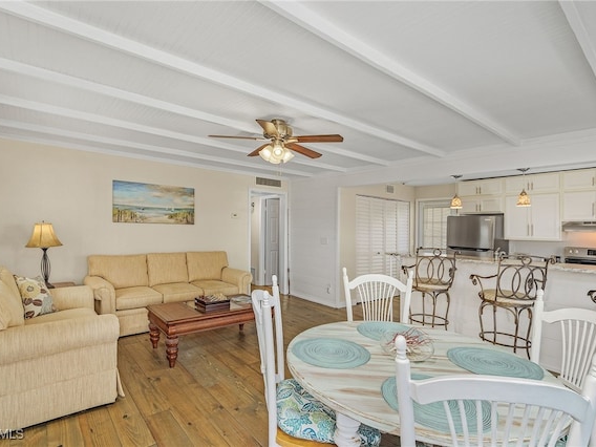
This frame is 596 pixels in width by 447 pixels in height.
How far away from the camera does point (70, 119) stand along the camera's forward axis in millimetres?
3030

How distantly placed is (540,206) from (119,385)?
6356 millimetres

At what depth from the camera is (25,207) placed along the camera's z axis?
376 centimetres

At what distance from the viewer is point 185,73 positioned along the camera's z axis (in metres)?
2.04

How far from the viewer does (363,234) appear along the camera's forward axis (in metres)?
6.01

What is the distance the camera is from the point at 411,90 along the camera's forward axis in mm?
2415

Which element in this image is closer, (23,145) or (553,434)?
(553,434)

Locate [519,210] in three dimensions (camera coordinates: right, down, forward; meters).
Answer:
(3.81, -0.22, 5.64)

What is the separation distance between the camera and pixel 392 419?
1.14 meters

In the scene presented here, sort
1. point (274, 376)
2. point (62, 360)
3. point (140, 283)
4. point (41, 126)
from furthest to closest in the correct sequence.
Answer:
1. point (140, 283)
2. point (41, 126)
3. point (62, 360)
4. point (274, 376)

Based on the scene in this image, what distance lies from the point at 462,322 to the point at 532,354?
222 centimetres

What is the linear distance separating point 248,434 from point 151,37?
2.49 metres

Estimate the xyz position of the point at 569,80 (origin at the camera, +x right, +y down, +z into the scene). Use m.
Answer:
(1.82, -0.96, 2.21)

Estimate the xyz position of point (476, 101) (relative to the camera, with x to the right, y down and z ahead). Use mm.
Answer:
(1415, -969, 2587)

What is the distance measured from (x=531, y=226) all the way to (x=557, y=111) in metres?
3.40

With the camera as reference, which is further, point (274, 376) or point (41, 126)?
point (41, 126)

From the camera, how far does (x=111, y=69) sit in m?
2.09

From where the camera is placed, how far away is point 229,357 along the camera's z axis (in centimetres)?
331

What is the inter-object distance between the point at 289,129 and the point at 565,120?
2.48m

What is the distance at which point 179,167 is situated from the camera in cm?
502

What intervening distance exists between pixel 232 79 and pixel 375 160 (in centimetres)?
276

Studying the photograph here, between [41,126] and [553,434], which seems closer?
[553,434]

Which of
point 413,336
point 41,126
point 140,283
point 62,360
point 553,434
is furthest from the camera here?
point 140,283
